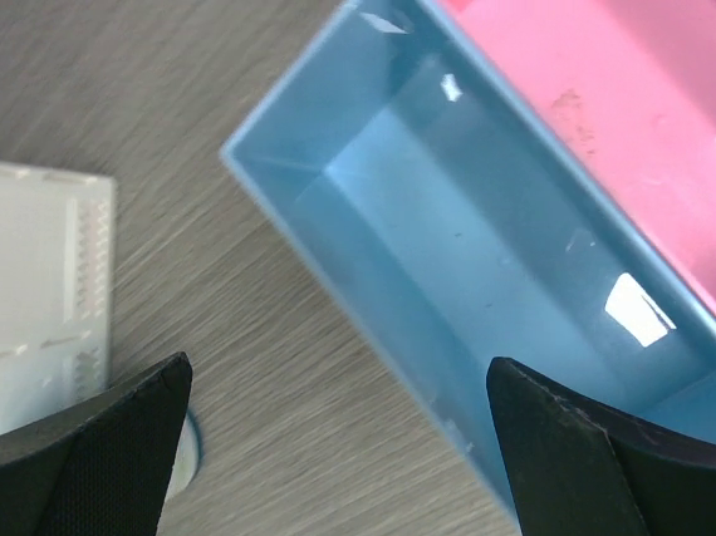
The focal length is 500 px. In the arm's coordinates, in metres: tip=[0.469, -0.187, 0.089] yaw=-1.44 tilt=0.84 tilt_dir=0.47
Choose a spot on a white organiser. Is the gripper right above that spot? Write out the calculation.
White organiser: at (28, 278)
Spot straight below the gripper: (402, 329)
Gap right in the picture ≈ -0.163 m
Gap up in the picture ≈ 0.023 m
Picture right, in the arm's axes = (cos(yaw), sin(yaw)) = (cos(-1.44), sin(-1.44)) = (0.130, -0.991)
Picture up, in the arm's axes = (-sin(yaw), cos(yaw)) = (0.991, 0.130)
Move = gap right × picture right + gap up × picture up = -0.163 × (0.130, -0.991) + 0.023 × (0.991, 0.130) = (0.002, 0.165) m
Target = tip + move = (0.469, -0.187) + (0.002, 0.165) = (0.471, -0.022) m
Distance to move = √(0.002² + 0.165²) = 0.165 m
Lined up (within 0.02 m)? 0.165 ≥ 0.02, so no
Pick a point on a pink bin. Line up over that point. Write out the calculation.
Pink bin: at (631, 139)
Spot straight below the gripper: (402, 329)
Gap right in the picture ≈ 0.085 m
Gap up in the picture ≈ 0.074 m
Picture right, in the arm's axes = (cos(yaw), sin(yaw)) = (cos(-1.44), sin(-1.44)) = (0.130, -0.991)
Picture up, in the arm's axes = (-sin(yaw), cos(yaw)) = (0.991, 0.130)
Move = gap right × picture right + gap up × picture up = 0.085 × (0.130, -0.991) + 0.074 × (0.991, 0.130) = (0.084, -0.075) m
Target = tip + move = (0.469, -0.187) + (0.084, -0.075) = (0.553, -0.262) m
Distance to move = √(0.084² + (-0.075)²) = 0.113 m
Lined up to begin with (within 0.02 m)? 0.113 ≥ 0.02, so no
